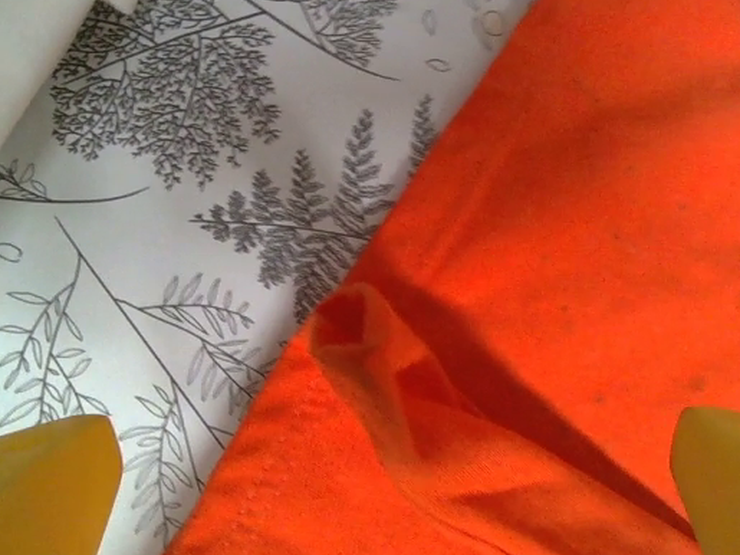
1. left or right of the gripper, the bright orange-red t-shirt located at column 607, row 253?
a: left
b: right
b
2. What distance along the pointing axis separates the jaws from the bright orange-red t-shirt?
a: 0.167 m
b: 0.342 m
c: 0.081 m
c
